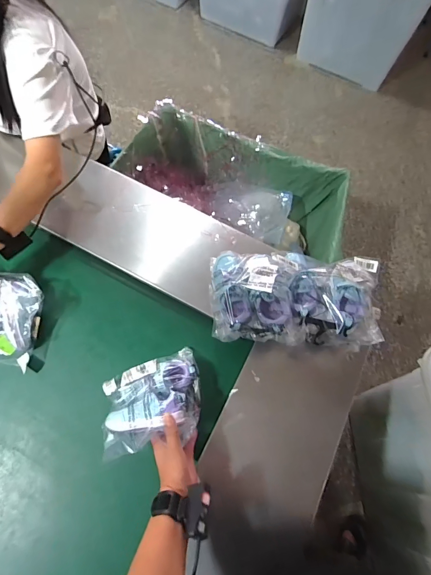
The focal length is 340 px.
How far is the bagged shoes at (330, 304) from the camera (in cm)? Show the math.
Edges: (293, 315), (380, 315)
Actual size ≈ 18.6 cm
Size in the image = 380 − 293 = 87 px
Distance from the camera = focal length × actual size / size in the image = 340 × 18.6 / 87 = 72.7 cm
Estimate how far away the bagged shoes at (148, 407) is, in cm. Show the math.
Edges: (191, 349), (105, 460)
Actual size ≈ 28.0 cm
Size in the image = √((191 − 105)² + (460 − 349)²) = 140 px
Distance from the camera = focal length × actual size / size in the image = 340 × 28.0 / 140 = 68.0 cm
